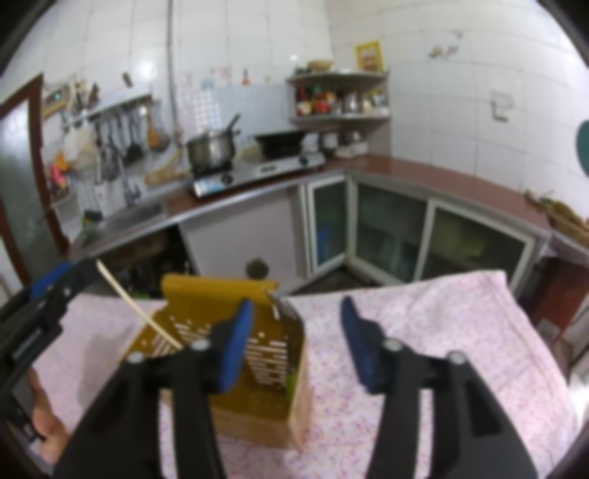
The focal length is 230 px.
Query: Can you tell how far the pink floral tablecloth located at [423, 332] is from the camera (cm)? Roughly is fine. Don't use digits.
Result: twenty-seven centimetres
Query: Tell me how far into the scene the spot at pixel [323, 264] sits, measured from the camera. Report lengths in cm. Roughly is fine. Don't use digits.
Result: one hundred forty-one centimetres
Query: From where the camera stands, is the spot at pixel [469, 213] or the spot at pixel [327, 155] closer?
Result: the spot at pixel [469, 213]
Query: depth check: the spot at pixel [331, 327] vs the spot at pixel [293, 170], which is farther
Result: the spot at pixel [293, 170]
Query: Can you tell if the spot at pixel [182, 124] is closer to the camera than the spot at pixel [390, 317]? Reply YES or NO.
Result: NO
